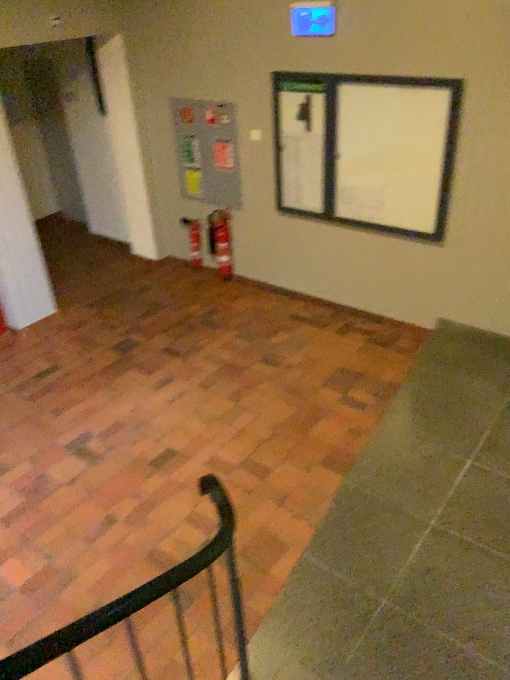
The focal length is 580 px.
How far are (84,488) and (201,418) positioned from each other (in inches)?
36.4

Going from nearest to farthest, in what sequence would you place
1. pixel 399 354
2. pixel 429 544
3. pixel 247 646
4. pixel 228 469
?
pixel 247 646 → pixel 429 544 → pixel 228 469 → pixel 399 354

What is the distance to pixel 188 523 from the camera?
3.27m

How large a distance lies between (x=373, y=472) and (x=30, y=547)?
197 centimetres

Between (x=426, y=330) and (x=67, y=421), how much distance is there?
9.54 ft

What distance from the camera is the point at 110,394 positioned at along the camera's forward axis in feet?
14.3

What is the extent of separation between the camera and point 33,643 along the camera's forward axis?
272 cm

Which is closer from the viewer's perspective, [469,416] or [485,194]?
[469,416]

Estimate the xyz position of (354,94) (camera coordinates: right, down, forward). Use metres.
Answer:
(0.74, -1.82, 4.25)

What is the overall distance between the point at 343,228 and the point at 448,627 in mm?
3223

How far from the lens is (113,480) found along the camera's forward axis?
3.59m

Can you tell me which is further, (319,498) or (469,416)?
(469,416)

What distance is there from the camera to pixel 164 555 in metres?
3.10

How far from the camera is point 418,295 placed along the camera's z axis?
4.72m

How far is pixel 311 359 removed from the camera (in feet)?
15.0

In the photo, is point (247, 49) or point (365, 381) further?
point (247, 49)

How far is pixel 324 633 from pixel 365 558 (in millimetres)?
443

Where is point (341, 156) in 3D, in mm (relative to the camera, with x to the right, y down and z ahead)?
(687, -1465, 4575)

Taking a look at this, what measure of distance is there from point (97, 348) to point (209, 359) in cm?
102

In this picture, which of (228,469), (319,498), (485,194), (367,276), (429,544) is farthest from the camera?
(367,276)

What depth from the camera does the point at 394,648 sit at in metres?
2.46

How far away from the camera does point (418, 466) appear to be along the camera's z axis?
3.34 m

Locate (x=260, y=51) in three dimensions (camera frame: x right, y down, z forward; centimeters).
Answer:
(5, -233, 462)
